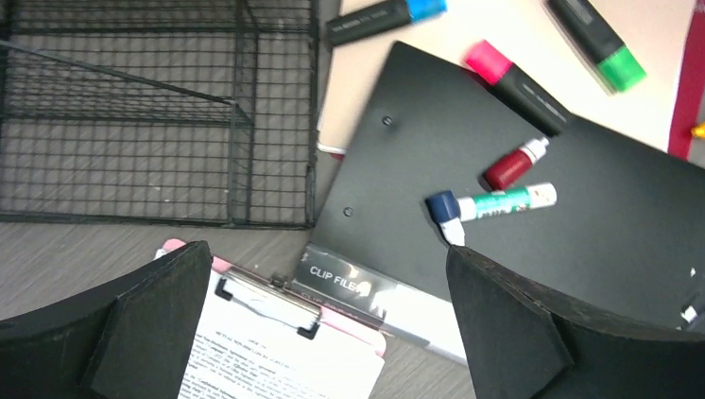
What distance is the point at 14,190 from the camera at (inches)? 14.3
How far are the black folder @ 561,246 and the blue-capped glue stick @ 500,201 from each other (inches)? 2.8
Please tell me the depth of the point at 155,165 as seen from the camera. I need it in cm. 36.9
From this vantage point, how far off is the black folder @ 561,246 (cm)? 36.0
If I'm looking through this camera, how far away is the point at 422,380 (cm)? 35.9
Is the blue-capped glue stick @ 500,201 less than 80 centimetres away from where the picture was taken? Yes.
